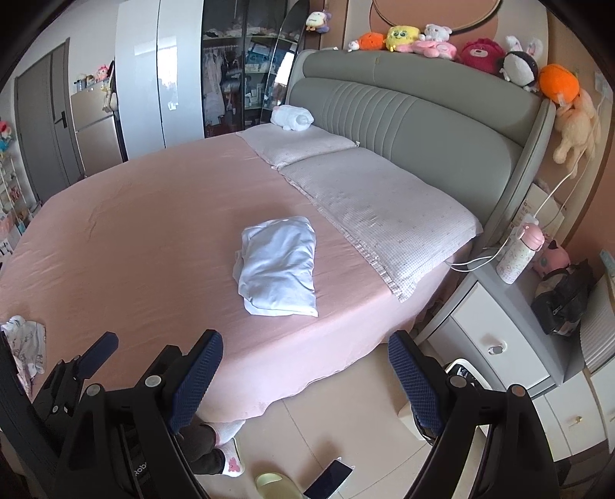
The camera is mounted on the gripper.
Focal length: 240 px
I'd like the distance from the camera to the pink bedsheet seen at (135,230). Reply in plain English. Roughly 62.0 centimeters from the viewpoint.
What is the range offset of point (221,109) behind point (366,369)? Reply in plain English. About 85.6 centimeters.
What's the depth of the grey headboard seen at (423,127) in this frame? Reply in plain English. That's 67.1 centimeters.
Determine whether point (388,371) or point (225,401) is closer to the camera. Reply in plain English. That would be point (225,401).
